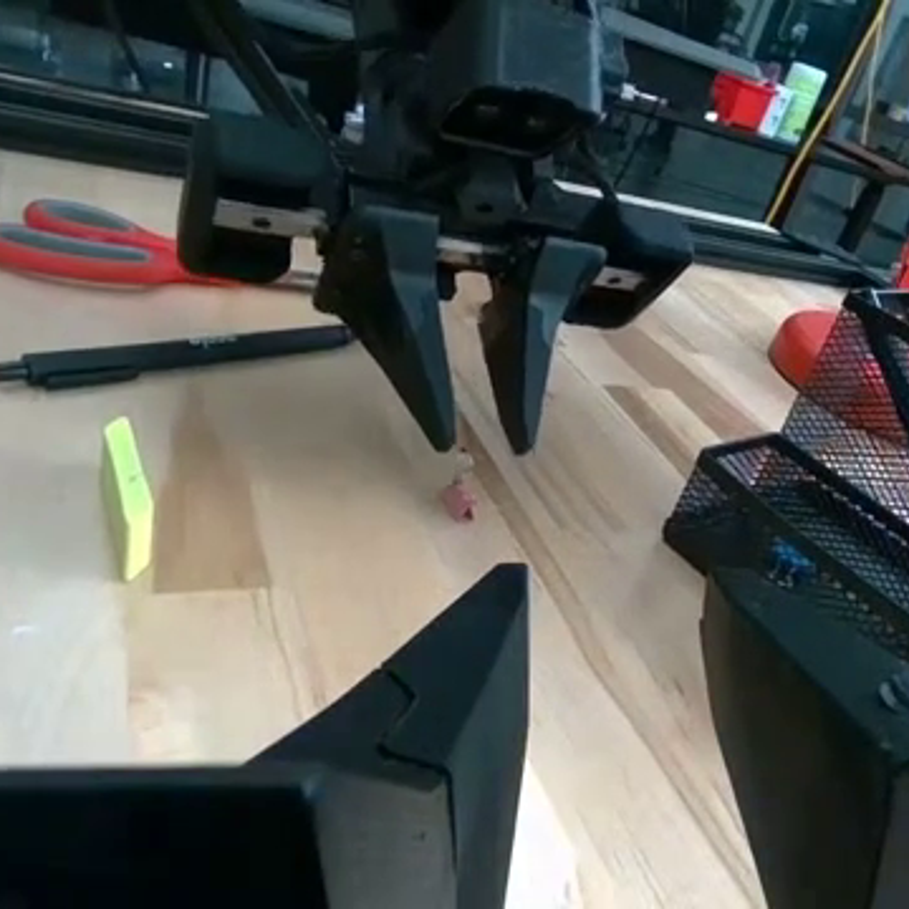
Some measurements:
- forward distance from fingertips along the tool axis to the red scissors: 26.4 cm
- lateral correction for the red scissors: left
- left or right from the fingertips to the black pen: left
